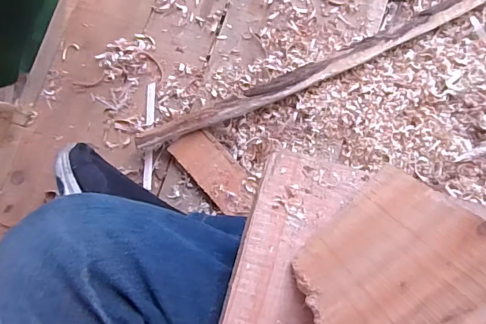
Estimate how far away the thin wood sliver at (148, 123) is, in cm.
48.5
